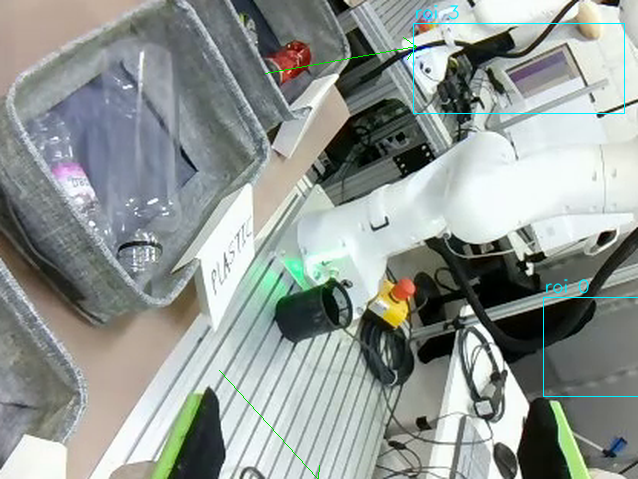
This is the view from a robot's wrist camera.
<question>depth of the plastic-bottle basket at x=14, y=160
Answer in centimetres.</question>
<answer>Around 37.0cm.</answer>
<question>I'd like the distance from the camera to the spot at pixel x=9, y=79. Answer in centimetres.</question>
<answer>Looks like 47.7cm.</answer>
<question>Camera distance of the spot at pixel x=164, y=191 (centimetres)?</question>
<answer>Roughly 59.5cm from the viewpoint.</answer>
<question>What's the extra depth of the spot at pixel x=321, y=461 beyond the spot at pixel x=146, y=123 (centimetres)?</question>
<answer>It's 27.2cm deeper.</answer>
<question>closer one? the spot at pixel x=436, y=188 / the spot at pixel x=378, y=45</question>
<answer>That would be the spot at pixel x=436, y=188.</answer>
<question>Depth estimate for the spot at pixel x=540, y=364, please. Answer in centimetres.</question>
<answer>I'd estimate 389.4cm.</answer>
